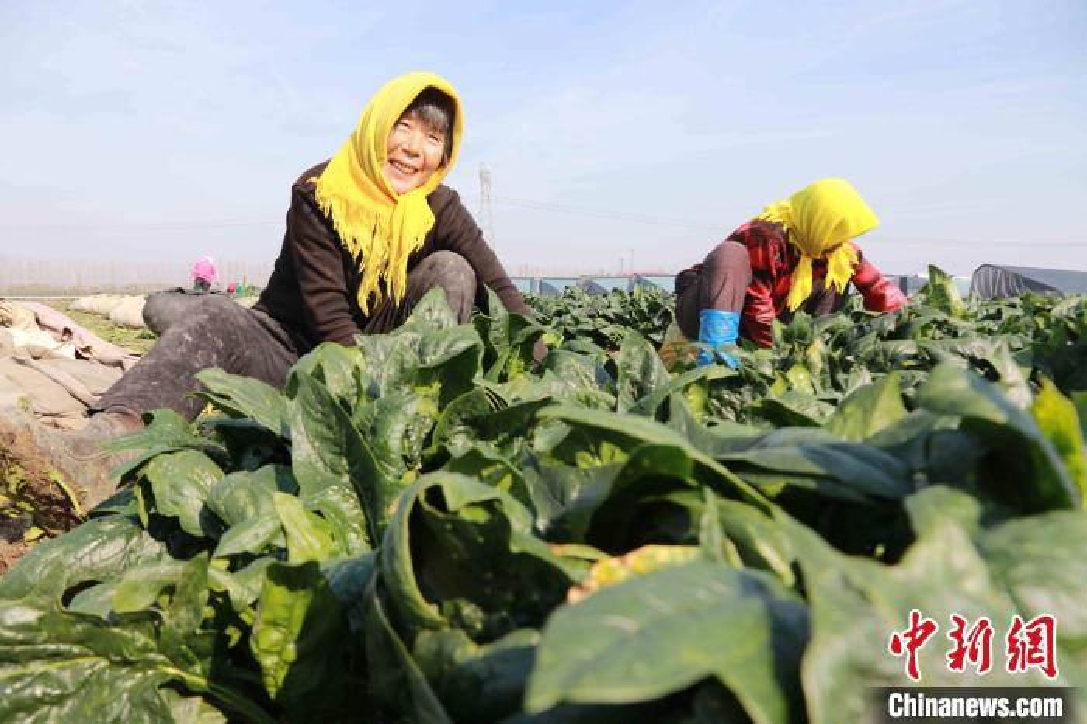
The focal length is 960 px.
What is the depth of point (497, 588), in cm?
97.8
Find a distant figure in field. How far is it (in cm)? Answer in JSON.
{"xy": [781, 271], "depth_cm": 277.5}
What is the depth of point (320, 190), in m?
2.151
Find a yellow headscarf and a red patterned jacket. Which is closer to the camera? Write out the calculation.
Yellow headscarf: at (378, 201), depth: about 217.8 cm
Red patterned jacket: at (780, 280), depth: about 279.5 cm
Compare the depths: 217.8 < 279.5
Answer: yellow headscarf
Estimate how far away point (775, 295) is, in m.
2.836
